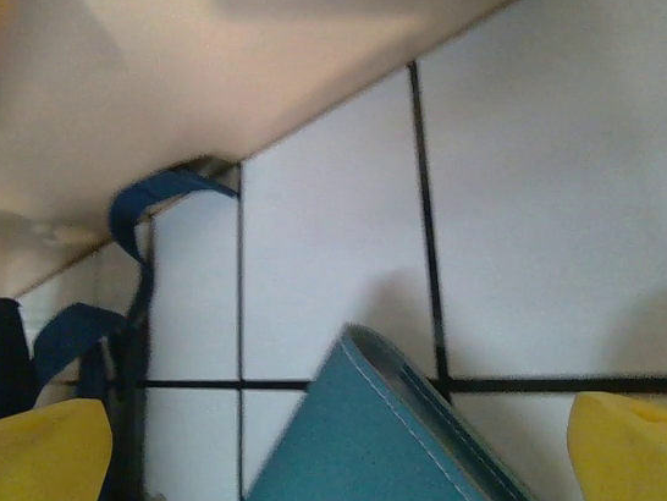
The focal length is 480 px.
**Question:** Looking at this photo, what's the depth of the blue wallet seen at x=395, y=477? [cm] Round it. Just the number.
**Answer:** 11

**Question:** checking depth order, point x=255, y=455 or point x=546, y=108 nearer the camera?
**Answer:** point x=546, y=108

**Question:** Depth of point x=31, y=82 from the viewer? [cm] Round it. Just the number.
**Answer:** 15

**Question:** how far is it the blue wallet seen at x=395, y=477 to point x=391, y=318
[cm] Round it. Just the number.
**Answer:** 4

**Question:** How far is point x=374, y=440 from where the picture was taken? [cm] Round it. Just the number.
**Answer:** 12

**Question:** Find the distance between point x=391, y=318 and the camera. [cm] Round it. Just the number.
**Answer:** 14

**Question:** Let me know the depth of point x=349, y=343. [cm] Round it. Just the number.
**Answer:** 13

**Question:** Check whether the distance from the camera to point x=404, y=394 exceeds 5.1 cm. (Y/N)
**Answer:** Y

